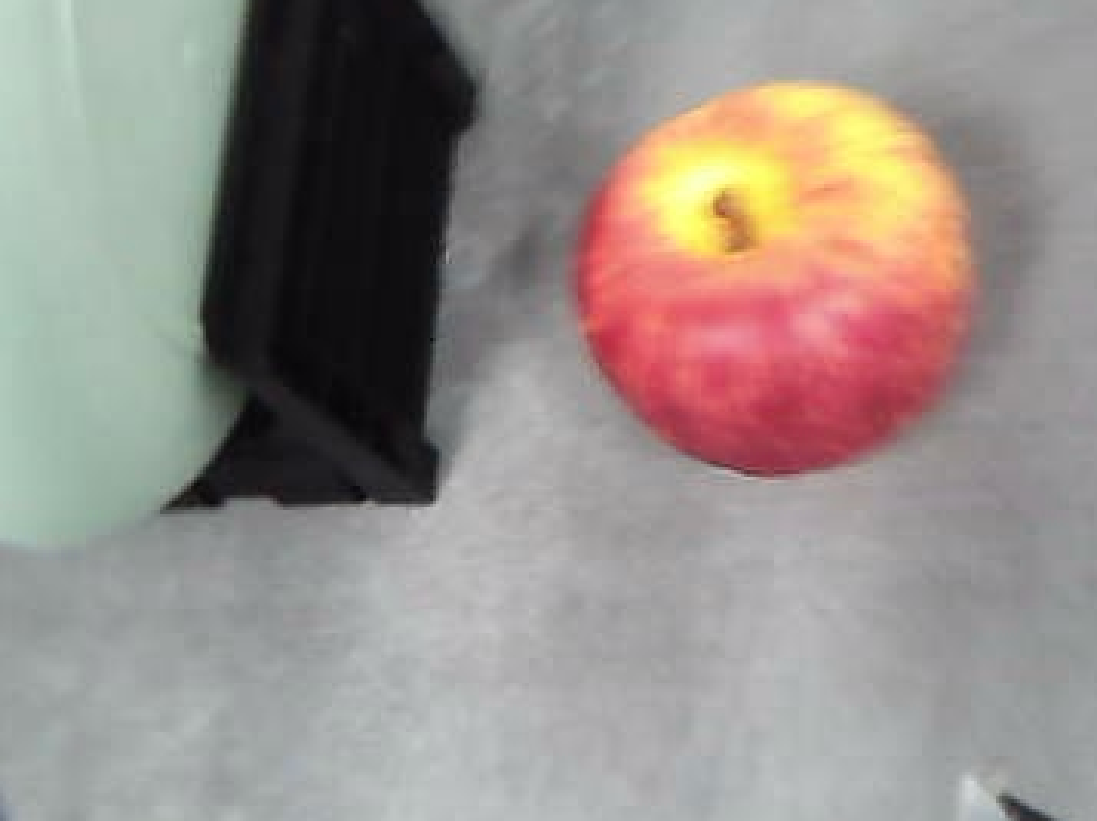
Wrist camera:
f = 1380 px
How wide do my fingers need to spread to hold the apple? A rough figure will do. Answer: around 7 centimeters
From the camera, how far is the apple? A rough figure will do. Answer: around 25 centimeters
